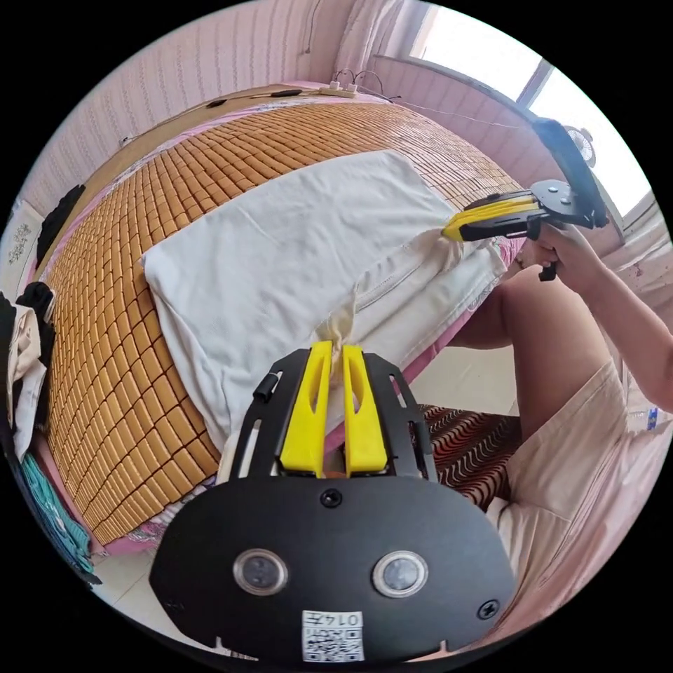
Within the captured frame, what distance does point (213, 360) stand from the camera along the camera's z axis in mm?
179

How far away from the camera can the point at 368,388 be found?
0.089 m

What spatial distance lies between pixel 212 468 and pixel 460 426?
0.474 metres

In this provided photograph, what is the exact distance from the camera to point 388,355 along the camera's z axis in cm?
21.1

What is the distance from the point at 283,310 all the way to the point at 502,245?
1.549 ft

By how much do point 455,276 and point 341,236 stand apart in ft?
0.570

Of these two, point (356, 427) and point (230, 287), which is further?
point (230, 287)

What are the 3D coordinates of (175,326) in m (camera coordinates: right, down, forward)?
(-0.188, -0.020, 0.182)

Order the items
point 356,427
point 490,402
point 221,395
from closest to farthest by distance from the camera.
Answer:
point 356,427 → point 221,395 → point 490,402

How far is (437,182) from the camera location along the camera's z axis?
1.057 ft

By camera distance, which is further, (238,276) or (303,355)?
(238,276)

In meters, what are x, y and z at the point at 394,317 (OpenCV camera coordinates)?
(0.064, -0.030, 0.219)

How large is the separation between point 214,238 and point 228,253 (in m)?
0.044

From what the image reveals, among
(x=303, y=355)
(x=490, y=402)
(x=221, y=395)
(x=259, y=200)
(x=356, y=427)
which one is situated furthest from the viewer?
(x=490, y=402)

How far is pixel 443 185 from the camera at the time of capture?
322mm

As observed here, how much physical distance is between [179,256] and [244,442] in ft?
0.906

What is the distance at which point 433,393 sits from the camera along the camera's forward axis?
0.870m

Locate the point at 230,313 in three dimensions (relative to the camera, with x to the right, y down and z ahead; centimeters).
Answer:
(-11.7, -3.3, 19.5)

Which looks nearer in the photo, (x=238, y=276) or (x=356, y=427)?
(x=356, y=427)

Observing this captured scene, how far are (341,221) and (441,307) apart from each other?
0.177m

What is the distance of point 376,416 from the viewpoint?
0.077 m

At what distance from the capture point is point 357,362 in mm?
106

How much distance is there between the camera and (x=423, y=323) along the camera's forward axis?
227 mm
